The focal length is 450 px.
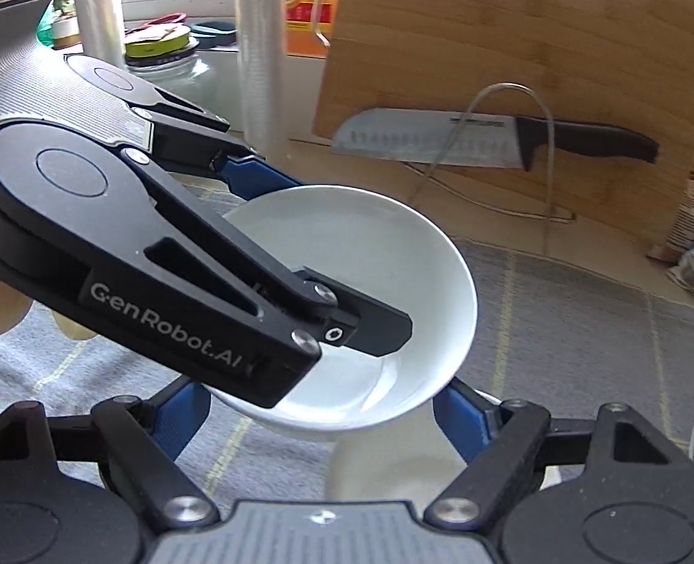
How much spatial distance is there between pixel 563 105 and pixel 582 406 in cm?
24.3

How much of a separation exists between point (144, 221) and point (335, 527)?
67 mm

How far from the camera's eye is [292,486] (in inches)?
9.69

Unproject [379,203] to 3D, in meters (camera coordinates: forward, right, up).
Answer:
(0.176, 0.013, 0.031)

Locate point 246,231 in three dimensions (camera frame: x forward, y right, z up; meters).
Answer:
(0.173, -0.039, 0.019)

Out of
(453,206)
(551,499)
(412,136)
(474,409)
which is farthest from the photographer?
(453,206)

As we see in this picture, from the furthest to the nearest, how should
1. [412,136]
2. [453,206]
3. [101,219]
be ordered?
1. [453,206]
2. [412,136]
3. [101,219]

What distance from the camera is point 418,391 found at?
13.1cm

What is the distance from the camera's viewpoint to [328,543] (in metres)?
0.049

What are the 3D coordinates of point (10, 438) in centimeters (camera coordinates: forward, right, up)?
(6.8, -6.6, -3.2)

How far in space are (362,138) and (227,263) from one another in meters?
0.327

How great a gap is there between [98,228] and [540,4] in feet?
1.278

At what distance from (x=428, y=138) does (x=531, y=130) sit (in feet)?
0.301

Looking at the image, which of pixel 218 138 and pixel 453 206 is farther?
pixel 453 206

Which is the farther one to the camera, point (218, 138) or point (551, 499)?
point (218, 138)

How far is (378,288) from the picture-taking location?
178mm

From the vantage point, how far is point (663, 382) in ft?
0.991

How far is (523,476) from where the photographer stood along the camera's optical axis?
0.074m

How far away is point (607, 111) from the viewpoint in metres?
0.324

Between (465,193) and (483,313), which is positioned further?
(465,193)

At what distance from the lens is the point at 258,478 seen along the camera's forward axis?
0.248 metres

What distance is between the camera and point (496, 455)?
0.074 meters

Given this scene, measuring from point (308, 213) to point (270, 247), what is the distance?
0.020m
